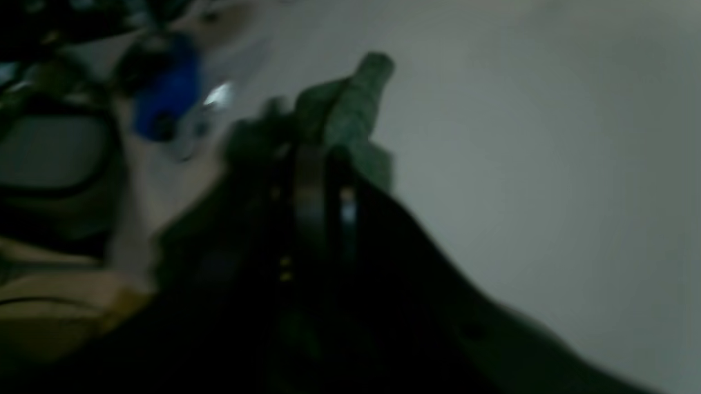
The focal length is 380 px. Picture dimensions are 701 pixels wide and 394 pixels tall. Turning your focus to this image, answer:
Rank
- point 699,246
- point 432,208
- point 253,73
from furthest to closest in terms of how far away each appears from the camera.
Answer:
point 253,73, point 432,208, point 699,246

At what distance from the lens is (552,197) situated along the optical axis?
0.168 m

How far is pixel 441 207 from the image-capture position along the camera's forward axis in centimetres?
19.8

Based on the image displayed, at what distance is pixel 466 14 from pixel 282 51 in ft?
0.581

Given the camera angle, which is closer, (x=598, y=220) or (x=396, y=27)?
(x=598, y=220)

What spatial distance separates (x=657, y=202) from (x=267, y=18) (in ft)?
1.158

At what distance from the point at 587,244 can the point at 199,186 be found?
0.320 m

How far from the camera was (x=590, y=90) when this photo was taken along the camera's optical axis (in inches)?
6.83

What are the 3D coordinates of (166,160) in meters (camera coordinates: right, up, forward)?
(-0.212, 0.042, 0.421)

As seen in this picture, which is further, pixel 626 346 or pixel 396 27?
pixel 396 27

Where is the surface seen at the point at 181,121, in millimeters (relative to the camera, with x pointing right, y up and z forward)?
(-194, 86, 421)

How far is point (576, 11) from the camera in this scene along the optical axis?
188 millimetres

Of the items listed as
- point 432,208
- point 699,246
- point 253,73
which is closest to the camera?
point 699,246

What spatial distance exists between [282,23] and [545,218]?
297 mm

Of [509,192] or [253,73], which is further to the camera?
[253,73]

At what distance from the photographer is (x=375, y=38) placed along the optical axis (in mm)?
270

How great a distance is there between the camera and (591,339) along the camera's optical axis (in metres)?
0.146

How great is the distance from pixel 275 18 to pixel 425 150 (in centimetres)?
24.1

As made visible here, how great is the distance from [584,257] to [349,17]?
0.234 metres

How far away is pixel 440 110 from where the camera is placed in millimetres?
218

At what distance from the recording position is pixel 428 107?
223 mm

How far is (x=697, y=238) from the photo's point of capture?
0.444 feet

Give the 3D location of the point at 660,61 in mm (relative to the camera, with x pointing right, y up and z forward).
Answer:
(125, 55, 161)
